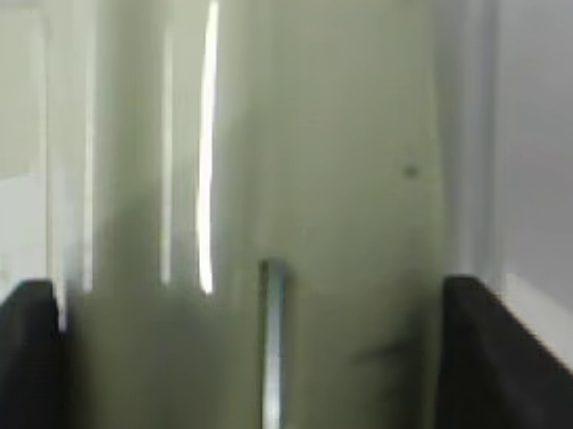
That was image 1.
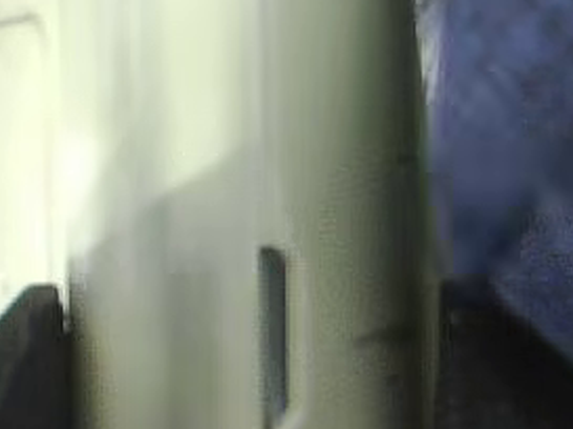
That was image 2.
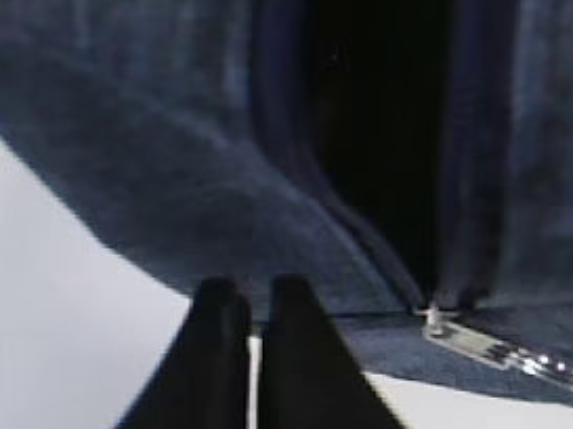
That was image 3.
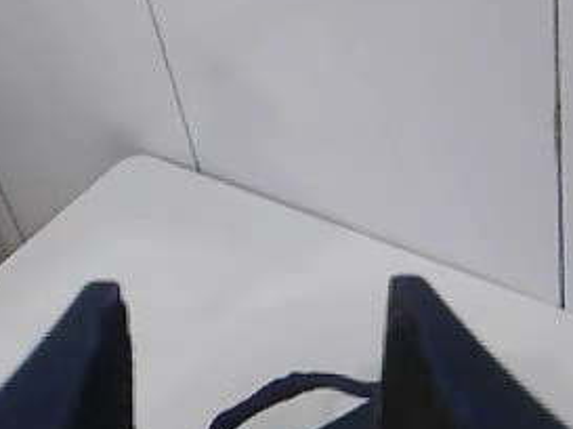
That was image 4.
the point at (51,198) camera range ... 133.6 centimetres
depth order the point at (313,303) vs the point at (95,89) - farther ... The point at (95,89)
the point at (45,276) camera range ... 101.3 centimetres
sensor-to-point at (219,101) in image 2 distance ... 9.7 centimetres
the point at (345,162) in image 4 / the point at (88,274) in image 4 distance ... 28.1 centimetres
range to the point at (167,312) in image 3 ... 30.0 centimetres
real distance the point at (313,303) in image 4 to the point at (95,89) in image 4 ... 35.2 centimetres
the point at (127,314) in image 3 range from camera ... 30.6 centimetres
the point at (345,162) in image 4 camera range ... 91.2 centimetres
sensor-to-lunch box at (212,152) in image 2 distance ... 9.8 centimetres
